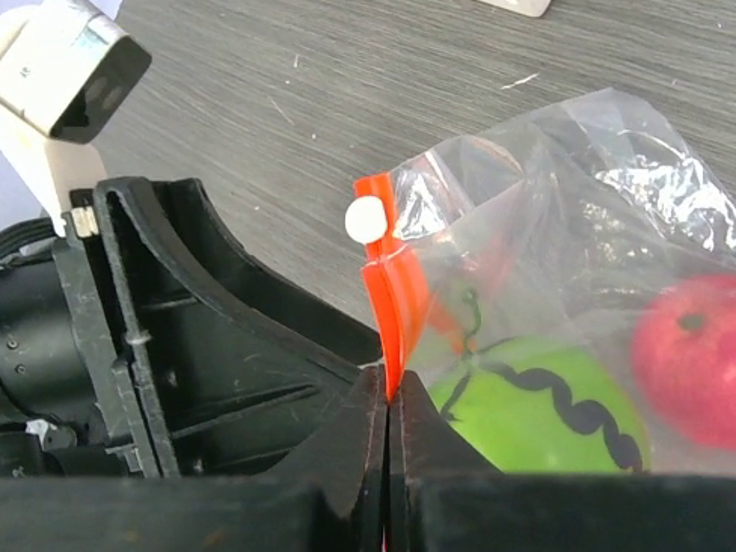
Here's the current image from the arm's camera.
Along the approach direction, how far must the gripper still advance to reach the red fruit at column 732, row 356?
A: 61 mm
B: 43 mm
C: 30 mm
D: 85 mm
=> D
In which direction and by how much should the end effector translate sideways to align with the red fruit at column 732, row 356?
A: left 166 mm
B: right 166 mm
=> B
